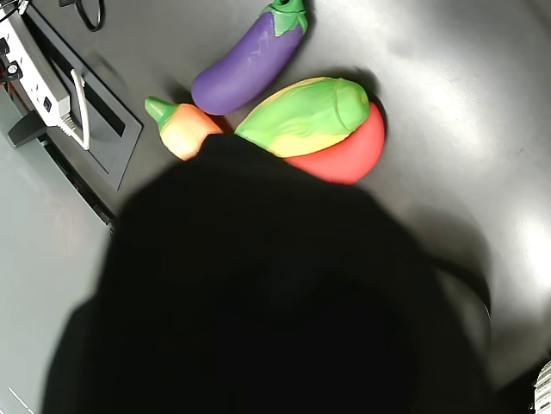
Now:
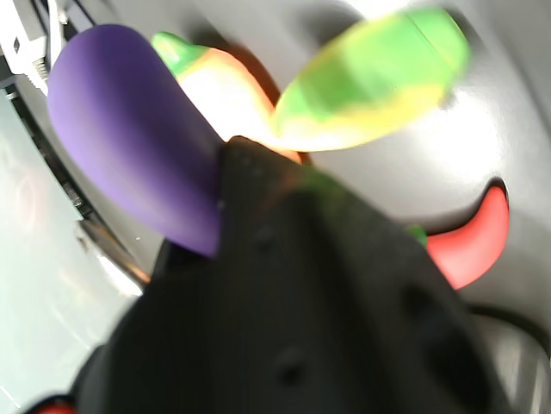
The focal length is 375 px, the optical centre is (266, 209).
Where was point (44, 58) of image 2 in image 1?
[70, 112]
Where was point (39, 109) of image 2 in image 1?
[70, 152]
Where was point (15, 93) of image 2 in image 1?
[47, 141]
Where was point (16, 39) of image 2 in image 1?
[46, 99]
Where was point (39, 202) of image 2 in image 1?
[76, 225]
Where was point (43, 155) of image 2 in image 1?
[77, 188]
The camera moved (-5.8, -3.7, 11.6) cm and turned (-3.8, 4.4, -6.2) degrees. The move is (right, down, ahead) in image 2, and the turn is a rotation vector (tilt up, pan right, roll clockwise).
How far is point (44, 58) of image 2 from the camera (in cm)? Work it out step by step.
Same point in image 1: (70, 112)
Lens distortion: too large to triangulate
Depth by eye ~ 31.1 cm
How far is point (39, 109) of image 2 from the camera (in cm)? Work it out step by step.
Same point in image 1: (70, 152)
Lens distortion: too large to triangulate
Depth by eye ~ 37.9 cm
